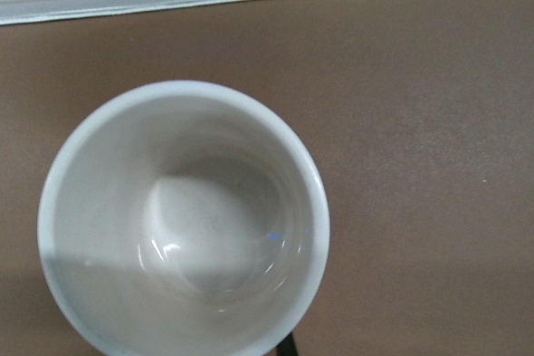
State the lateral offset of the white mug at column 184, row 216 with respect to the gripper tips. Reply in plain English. Approximately 0.8 in left.
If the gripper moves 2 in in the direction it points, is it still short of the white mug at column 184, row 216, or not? no
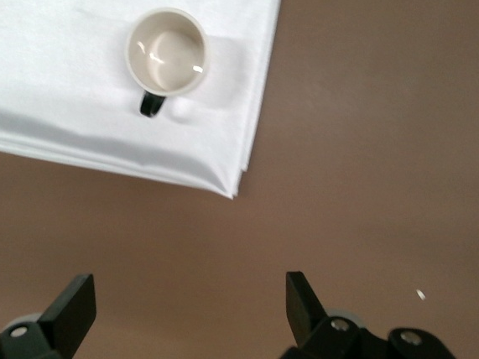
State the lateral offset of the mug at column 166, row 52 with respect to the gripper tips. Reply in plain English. Approximately 1.9 in left.
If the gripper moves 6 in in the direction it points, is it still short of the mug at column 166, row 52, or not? yes
